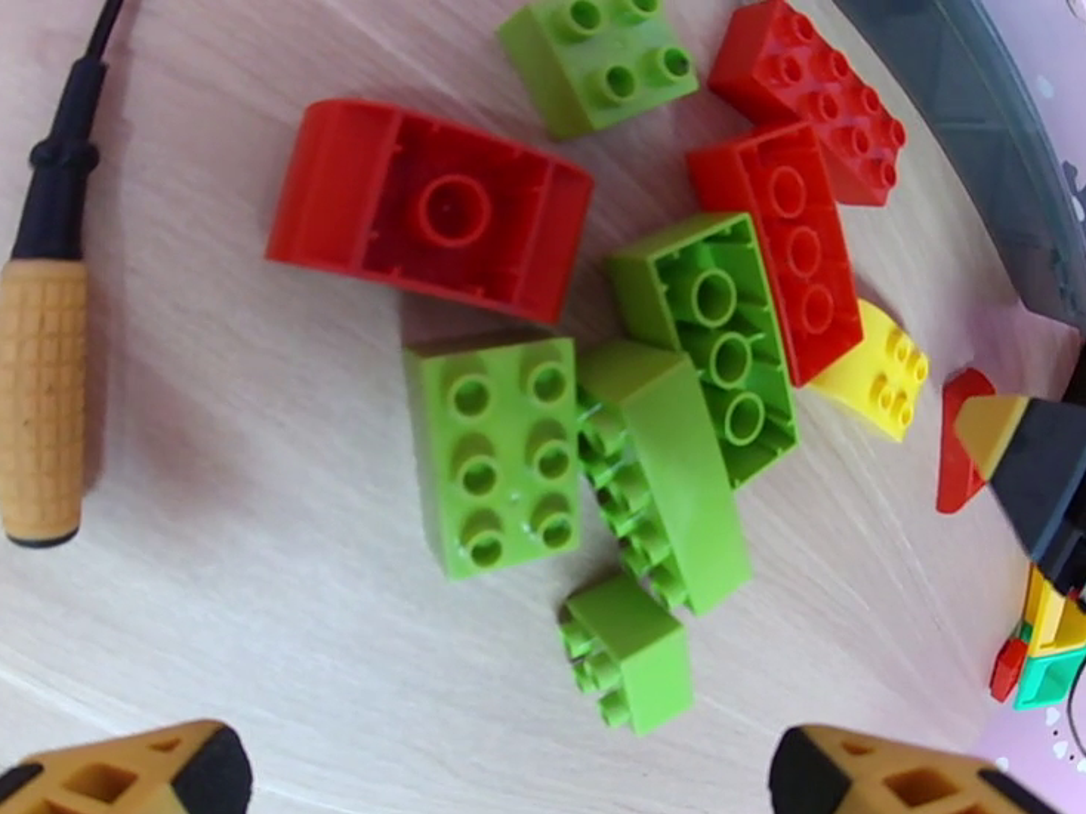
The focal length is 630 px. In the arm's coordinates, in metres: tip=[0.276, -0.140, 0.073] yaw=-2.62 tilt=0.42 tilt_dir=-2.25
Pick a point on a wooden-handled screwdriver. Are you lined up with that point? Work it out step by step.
Wooden-handled screwdriver: pixel (40, 398)
Where the gripper would land: (406, 578)
Gap right in the picture: about -0.073 m
Gap up in the picture: about 0.057 m
Picture right, in the arm's axes = (cos(yaw), sin(yaw)) = (cos(-2.62), sin(-2.62)) = (-0.867, -0.498)
Picture up, in the arm's axes = (-sin(yaw), cos(yaw)) = (0.498, -0.867)
Move = gap right * picture right + gap up * picture up = -0.073 * (-0.867, -0.498) + 0.057 * (0.498, -0.867) = (0.092, -0.013) m
Goal = tip + move = (0.276, -0.140) + (0.092, -0.013) = (0.368, -0.153) m
Length of the move = sqrt(0.092^2 + (-0.013)^2) = 0.093 m
Lined up (within 0.02 m)? 0.093 >= 0.02, so no
